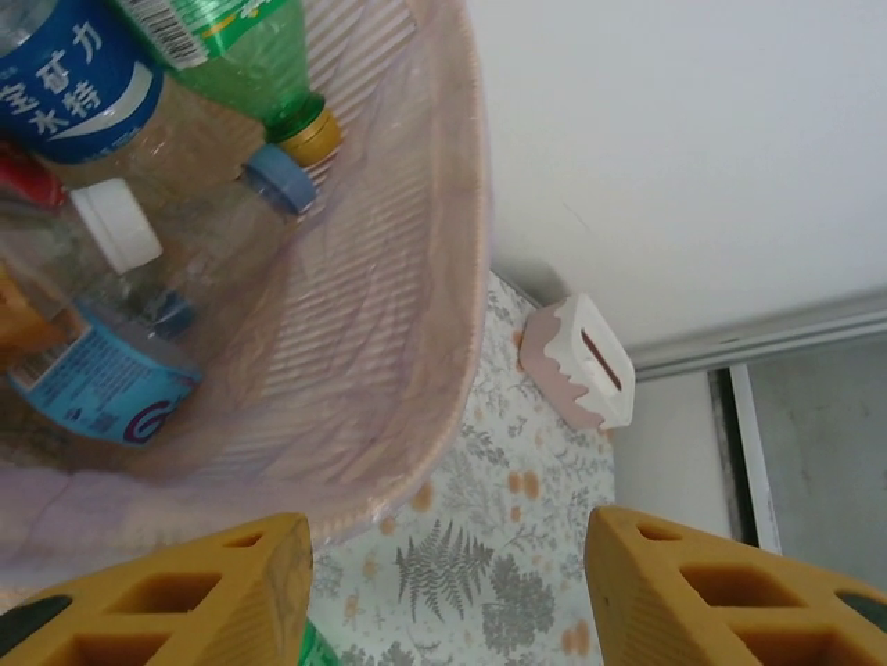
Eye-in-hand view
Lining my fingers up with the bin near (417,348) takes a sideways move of 0.9 cm to the left.
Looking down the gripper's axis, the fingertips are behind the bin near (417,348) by 8.6 cm.
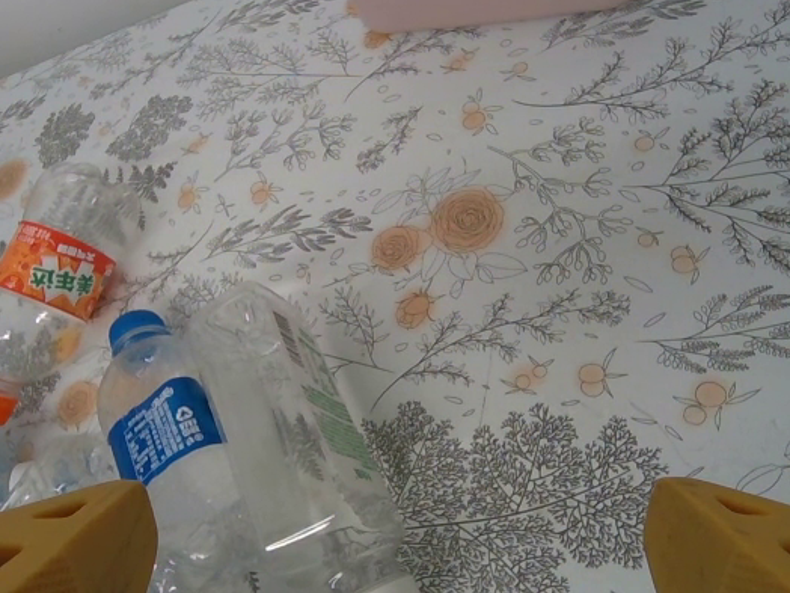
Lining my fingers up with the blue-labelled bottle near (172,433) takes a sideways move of 9.7 cm to the left.
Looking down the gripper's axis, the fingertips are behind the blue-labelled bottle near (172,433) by 13.3 cm.
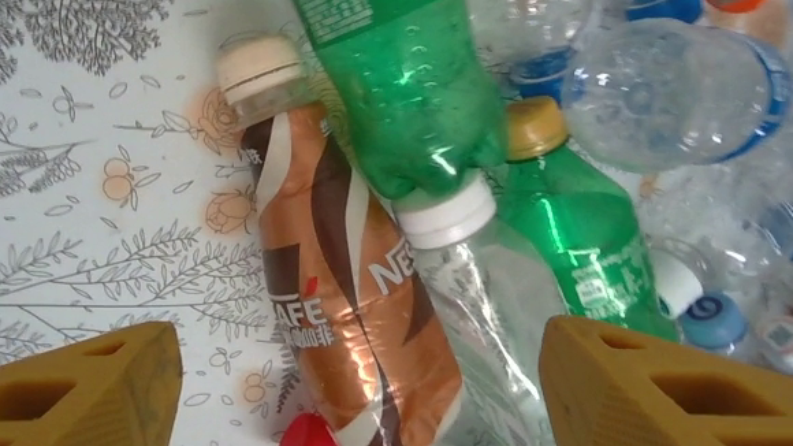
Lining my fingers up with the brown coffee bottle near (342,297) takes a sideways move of 0.5 cm to the left.
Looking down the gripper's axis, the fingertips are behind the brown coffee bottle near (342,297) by 7.7 cm.
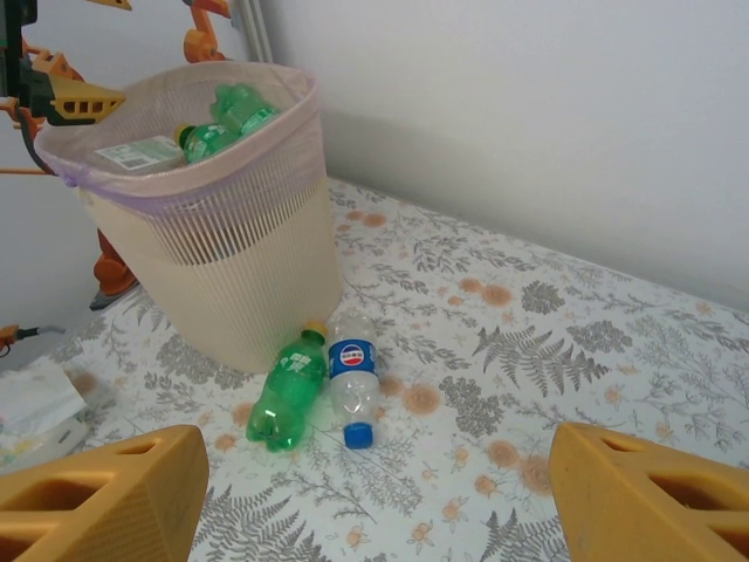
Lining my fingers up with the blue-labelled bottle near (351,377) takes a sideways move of 2.7 cm to the left.
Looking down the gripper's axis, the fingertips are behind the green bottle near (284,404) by 31.2 cm.
